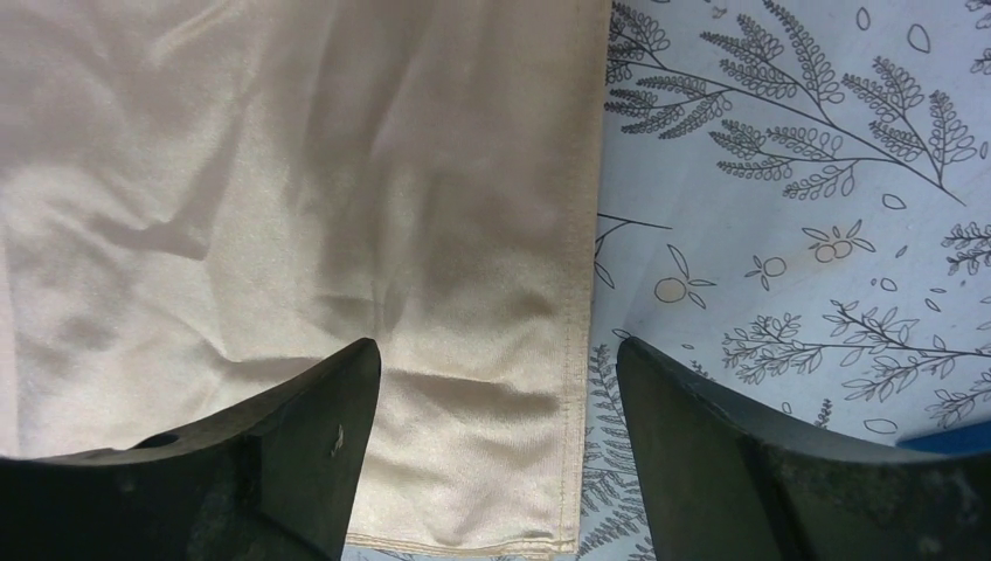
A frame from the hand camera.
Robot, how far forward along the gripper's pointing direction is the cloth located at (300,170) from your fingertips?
29 mm.
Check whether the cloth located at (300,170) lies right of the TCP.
Nope.
